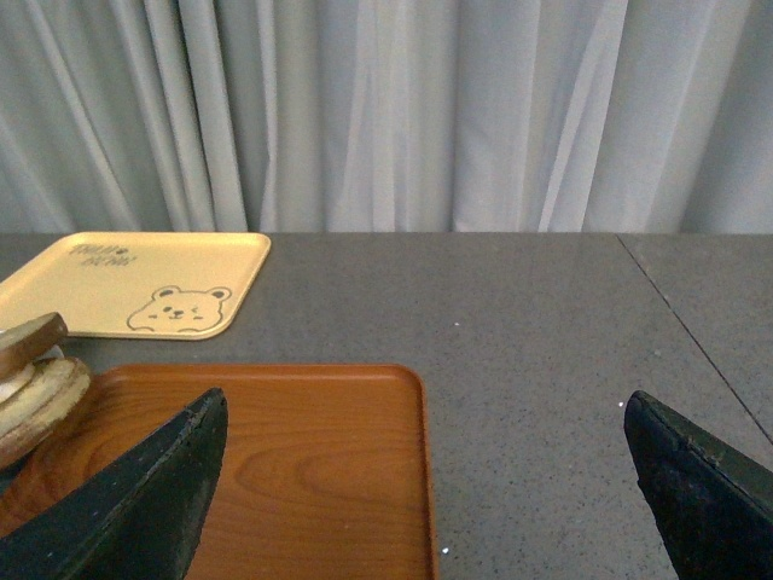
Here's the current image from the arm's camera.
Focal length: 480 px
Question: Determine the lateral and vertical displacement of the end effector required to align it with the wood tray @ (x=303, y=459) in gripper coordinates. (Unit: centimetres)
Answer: Left: 7.3 centimeters; down: 22.7 centimeters

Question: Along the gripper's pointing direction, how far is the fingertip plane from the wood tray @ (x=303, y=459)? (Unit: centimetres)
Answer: About 18.2 centimeters

